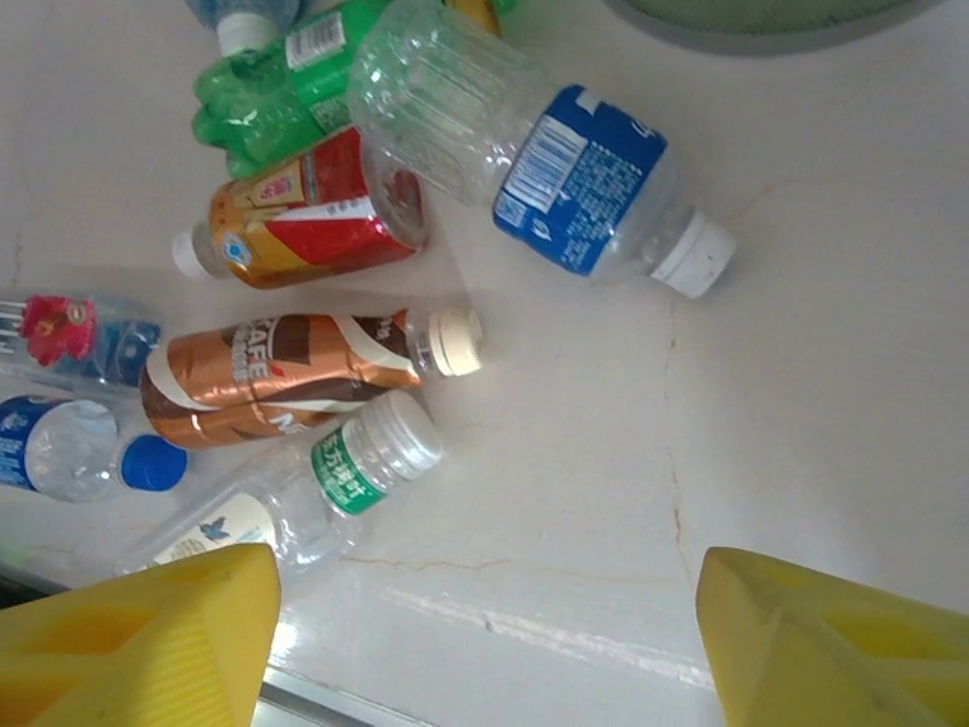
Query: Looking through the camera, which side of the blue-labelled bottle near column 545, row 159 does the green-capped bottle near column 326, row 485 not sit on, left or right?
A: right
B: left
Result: A
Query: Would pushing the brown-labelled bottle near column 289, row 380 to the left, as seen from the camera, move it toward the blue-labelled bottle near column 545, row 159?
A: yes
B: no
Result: B
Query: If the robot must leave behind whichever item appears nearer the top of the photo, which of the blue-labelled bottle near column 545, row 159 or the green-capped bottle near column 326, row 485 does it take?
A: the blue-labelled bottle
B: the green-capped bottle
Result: B
